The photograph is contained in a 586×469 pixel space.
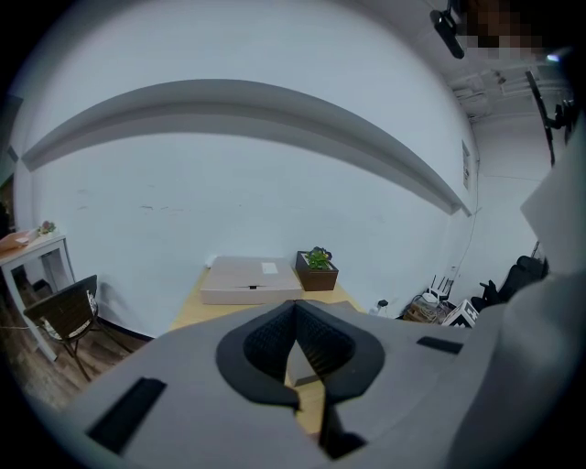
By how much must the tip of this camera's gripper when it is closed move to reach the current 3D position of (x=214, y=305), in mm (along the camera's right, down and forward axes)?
(-252, 165, 257)

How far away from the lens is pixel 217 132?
456 millimetres

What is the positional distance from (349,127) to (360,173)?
240 millimetres

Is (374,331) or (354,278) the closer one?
(374,331)

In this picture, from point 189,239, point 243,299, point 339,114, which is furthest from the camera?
point 189,239

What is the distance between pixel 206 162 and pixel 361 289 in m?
1.15

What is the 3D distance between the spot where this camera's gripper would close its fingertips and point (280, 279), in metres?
0.38

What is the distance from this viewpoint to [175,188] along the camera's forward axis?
1.545 feet

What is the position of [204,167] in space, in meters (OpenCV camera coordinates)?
(-0.372, -0.284, 0.485)

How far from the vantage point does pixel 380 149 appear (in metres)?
0.64

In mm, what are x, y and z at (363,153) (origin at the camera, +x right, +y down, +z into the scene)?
(372, -439, 633)

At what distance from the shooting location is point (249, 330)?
0.07m

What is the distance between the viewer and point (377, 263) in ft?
2.80

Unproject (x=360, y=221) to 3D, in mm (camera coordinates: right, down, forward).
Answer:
(375, -78, 732)

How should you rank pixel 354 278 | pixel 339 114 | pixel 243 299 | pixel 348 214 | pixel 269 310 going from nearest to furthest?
pixel 269 310 < pixel 243 299 < pixel 339 114 < pixel 348 214 < pixel 354 278

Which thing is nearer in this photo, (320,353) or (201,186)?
(320,353)

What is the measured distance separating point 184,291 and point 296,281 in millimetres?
596

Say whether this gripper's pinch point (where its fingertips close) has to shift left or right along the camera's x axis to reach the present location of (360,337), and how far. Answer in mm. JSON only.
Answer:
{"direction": "right", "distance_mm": 25}

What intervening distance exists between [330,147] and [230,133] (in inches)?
17.88

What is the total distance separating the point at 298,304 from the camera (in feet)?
0.33

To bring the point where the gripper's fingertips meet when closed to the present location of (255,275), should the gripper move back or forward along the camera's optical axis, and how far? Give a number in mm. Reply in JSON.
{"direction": "forward", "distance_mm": 363}

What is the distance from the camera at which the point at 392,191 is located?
29.29 inches

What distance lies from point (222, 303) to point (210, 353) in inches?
16.17

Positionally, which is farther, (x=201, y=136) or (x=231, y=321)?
(x=201, y=136)

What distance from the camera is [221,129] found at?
0.46 m

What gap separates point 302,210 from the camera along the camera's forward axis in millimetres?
636

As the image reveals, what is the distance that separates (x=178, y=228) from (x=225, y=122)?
50.6 cm
